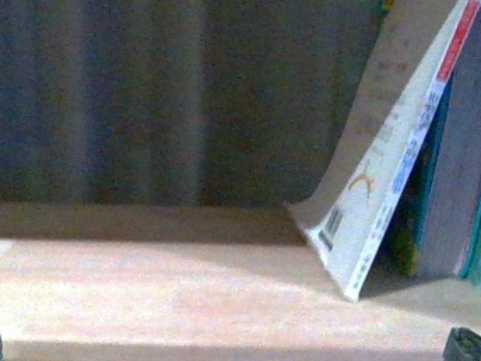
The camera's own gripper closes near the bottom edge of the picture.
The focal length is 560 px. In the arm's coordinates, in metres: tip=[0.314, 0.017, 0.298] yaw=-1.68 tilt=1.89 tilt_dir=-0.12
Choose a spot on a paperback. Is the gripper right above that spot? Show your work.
Paperback: at (395, 150)
Going straight down, the gripper lands: below the picture
Gap right in the picture ~ 0.138 m
Gap up in the picture ~ 0.261 m
Picture right, in the arm's axes = (cos(yaw), sin(yaw)) = (cos(-1.68), sin(-1.68)) = (-0.109, -0.994)
Picture up, in the arm's axes = (-sin(yaw), cos(yaw)) = (0.994, -0.109)
Move = gap right * picture right + gap up * picture up = 0.138 * (-0.109, -0.994) + 0.261 * (0.994, -0.109) = (0.244, -0.166) m
New position = tip + move = (0.314, 0.017) + (0.244, -0.166) = (0.558, -0.149) m
Distance to move = sqrt(0.244**2 + (-0.166)**2) = 0.295 m
Lined up (within 0.02 m)? 0.295 >= 0.02, so no
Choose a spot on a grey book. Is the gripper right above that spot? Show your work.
Grey book: at (480, 93)
Going straight down, the gripper lands: below the picture
Gap right in the picture ~ 0.202 m
Gap up in the picture ~ 0.281 m
Picture right, in the arm's axes = (cos(yaw), sin(yaw)) = (cos(-1.68), sin(-1.68)) = (-0.109, -0.994)
Picture up, in the arm's axes = (-sin(yaw), cos(yaw)) = (0.994, -0.109)
Move = gap right * picture right + gap up * picture up = 0.202 * (-0.109, -0.994) + 0.281 * (0.994, -0.109) = (0.257, -0.231) m
New position = tip + move = (0.314, 0.017) + (0.257, -0.231) = (0.571, -0.214) m
Distance to move = sqrt(0.257**2 + (-0.231)**2) = 0.346 m
Lined up (within 0.02 m)? 0.346 >= 0.02, so no
